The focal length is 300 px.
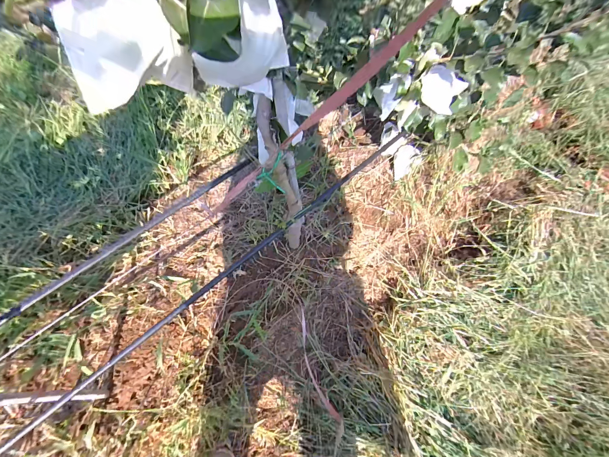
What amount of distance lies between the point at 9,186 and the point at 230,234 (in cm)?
92.8

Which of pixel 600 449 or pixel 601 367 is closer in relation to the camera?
pixel 600 449

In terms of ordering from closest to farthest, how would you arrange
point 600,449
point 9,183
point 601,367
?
point 600,449 → point 601,367 → point 9,183

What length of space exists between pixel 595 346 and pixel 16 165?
7.131ft

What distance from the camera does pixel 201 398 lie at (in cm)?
82.4

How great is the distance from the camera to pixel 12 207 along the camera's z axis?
3.768 feet

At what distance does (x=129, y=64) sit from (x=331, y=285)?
870 millimetres

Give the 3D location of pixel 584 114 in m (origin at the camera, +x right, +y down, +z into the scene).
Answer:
(1.142, -0.466, 1.232)

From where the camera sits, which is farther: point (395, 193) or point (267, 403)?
point (395, 193)

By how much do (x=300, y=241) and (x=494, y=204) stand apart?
2.501 ft

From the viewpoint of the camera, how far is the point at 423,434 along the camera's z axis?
2.902 feet

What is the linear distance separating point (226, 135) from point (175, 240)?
25.24 inches

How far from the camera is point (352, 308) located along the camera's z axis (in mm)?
1040

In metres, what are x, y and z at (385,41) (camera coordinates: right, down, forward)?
(0.175, -0.402, 0.649)

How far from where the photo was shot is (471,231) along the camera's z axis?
3.869 feet

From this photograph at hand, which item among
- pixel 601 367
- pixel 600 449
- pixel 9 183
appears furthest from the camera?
pixel 9 183

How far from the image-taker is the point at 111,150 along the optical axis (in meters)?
1.351

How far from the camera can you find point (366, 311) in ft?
3.456

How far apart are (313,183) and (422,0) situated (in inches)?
24.60

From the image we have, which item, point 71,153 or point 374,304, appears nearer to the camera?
point 374,304

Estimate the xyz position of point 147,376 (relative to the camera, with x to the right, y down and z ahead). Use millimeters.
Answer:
(-436, 409, 836)

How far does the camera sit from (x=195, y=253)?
103.4 centimetres

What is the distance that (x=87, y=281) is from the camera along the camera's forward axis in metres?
1.029
